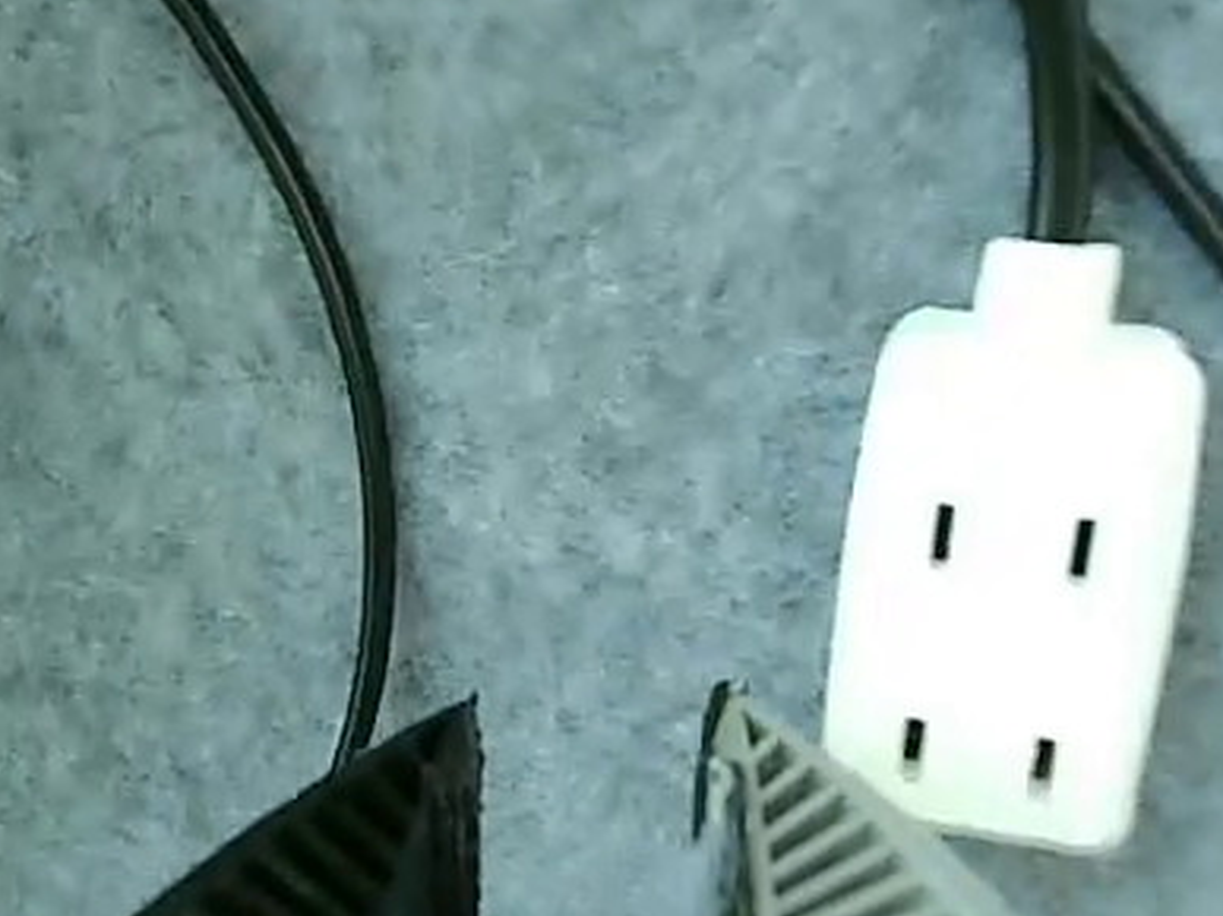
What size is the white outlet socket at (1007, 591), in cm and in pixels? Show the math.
Actual size ≈ 5.4 cm
Opposite edges: (965, 831), (1069, 243)
Apparent size = √((1069 − 965)² + (831 − 243)²) = 597 px
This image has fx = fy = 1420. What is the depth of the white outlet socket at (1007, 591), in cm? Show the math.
Distance = focal length × actual size ÷ apparent size = 1420 × 5.4 ÷ 597 = 12.8 cm
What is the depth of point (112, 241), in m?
0.166
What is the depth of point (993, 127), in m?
0.136
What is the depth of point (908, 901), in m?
0.103
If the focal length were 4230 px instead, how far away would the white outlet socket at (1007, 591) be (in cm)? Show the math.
Distance = focal length × actual size ÷ apparent size = 4230 × 5.4 ÷ 597 = 38.3 cm
